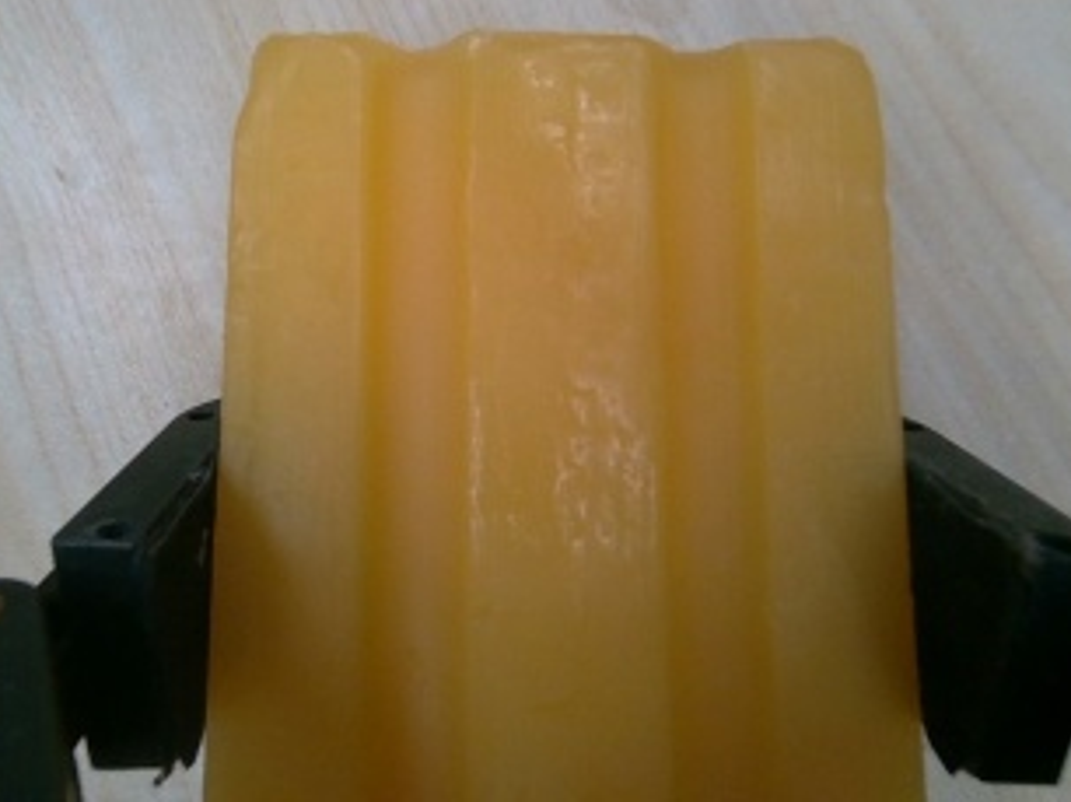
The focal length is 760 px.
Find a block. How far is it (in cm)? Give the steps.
Location: (558, 313)
Edges: (225, 418), (897, 418)
Apparent size = 897 - 225 = 672 px
Actual size ≈ 6.4 cm
Distance = focal length · actual size / apparent size = 760 · 6.4 / 672 = 7.2 cm
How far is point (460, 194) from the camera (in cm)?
7.0
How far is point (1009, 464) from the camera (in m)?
0.108
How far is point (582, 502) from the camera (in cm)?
6.8
